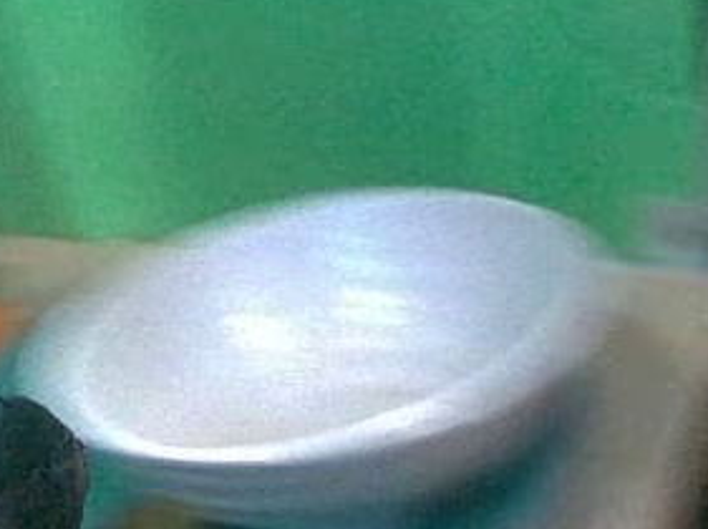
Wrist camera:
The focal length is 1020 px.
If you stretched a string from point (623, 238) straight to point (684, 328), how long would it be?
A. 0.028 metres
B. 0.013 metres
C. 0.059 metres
C. 0.059 metres
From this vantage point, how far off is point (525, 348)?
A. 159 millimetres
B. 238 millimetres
B. 238 millimetres
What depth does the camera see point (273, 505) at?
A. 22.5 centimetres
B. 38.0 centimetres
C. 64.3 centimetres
A. 22.5 centimetres
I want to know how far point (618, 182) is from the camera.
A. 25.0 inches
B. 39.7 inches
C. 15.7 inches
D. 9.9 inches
C. 15.7 inches
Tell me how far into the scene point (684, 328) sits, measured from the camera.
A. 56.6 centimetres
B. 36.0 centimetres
B. 36.0 centimetres
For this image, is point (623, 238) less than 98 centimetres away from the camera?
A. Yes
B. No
A. Yes
